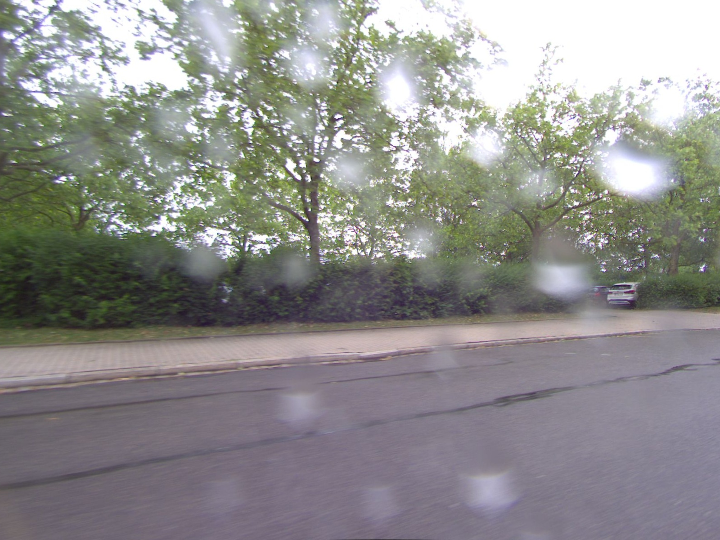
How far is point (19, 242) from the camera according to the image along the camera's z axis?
12.2 meters

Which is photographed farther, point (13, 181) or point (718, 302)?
point (718, 302)

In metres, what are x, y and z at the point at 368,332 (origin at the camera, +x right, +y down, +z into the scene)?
(0.24, 1.64, 12.08)

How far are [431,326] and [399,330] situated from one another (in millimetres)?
1689

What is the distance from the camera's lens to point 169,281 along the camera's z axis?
40.0 feet

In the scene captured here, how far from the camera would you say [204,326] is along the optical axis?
1237 cm

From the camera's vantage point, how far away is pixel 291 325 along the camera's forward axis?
42.6 feet

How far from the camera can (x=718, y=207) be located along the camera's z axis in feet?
72.6

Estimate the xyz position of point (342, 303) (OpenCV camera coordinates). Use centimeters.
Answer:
(-54, 104, 1426)

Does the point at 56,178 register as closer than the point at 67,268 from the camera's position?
No

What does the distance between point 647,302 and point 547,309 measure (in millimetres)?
9735

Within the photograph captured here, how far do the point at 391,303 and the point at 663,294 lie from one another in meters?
17.3

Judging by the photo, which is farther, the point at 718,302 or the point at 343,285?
the point at 718,302

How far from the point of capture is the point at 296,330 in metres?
12.2

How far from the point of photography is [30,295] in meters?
12.3

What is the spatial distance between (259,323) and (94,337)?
13.5 ft

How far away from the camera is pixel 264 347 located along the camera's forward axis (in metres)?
9.59

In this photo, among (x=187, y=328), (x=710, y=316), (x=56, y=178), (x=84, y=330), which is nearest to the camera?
(x=84, y=330)

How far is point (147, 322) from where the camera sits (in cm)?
1223

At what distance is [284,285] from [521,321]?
26.5 feet

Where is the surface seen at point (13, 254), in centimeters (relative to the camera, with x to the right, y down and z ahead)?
(-886, -36, 1190)

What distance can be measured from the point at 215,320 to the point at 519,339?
860 cm

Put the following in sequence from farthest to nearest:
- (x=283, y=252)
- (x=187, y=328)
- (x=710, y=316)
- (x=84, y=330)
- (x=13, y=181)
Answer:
(x=13, y=181) > (x=710, y=316) > (x=283, y=252) > (x=187, y=328) > (x=84, y=330)
